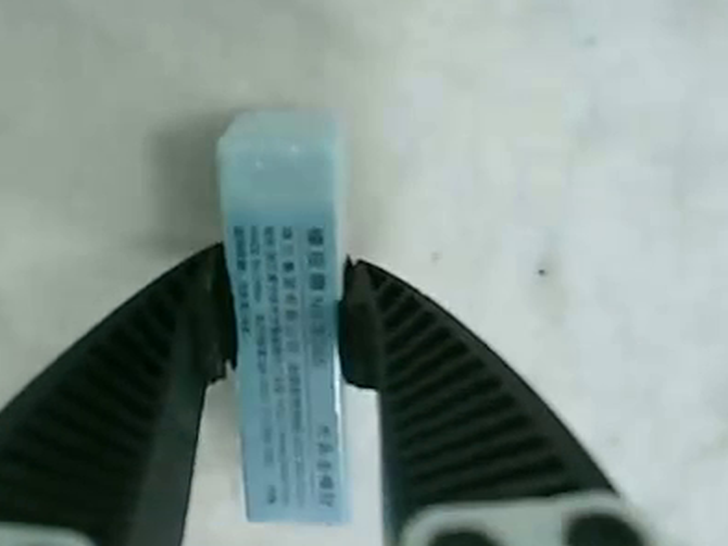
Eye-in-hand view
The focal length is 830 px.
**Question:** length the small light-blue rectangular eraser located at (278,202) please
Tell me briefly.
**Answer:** Looks like 6.4 centimeters.

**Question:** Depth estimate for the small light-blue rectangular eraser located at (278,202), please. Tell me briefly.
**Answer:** Roughly 11.5 centimeters.

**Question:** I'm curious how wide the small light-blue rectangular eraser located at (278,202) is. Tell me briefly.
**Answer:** Maybe 1.5 centimeters.

